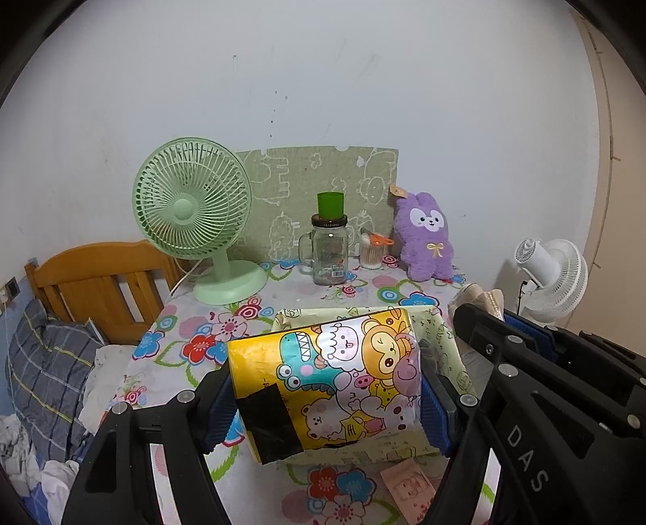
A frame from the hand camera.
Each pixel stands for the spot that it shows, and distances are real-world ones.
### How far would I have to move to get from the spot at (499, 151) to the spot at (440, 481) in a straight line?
80.5 cm

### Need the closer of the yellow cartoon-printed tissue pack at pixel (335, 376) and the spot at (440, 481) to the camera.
The yellow cartoon-printed tissue pack at pixel (335, 376)

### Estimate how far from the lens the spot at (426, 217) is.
53.1 cm

